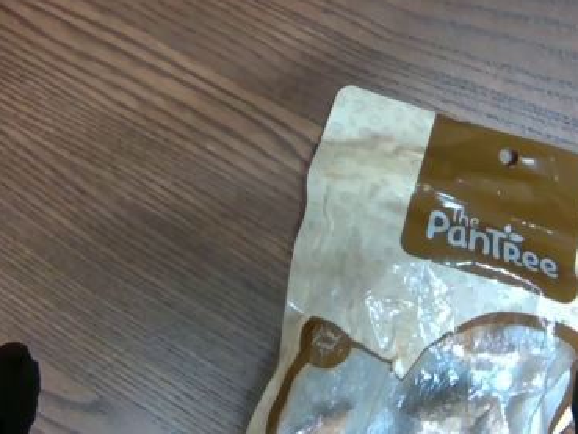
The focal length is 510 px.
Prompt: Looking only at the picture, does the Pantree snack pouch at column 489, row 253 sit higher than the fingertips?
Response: Yes.

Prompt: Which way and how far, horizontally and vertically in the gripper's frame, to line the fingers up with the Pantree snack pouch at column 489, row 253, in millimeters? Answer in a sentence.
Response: In the gripper's frame, pointing the fingers straight at the Pantree snack pouch at column 489, row 253 calls for a shift of 75 mm to the right and 35 mm down.

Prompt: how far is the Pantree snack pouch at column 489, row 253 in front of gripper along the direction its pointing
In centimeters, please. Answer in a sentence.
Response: Moving straight along its axis, the tool tip reaches the level of the Pantree snack pouch at column 489, row 253 after 9.7 cm.

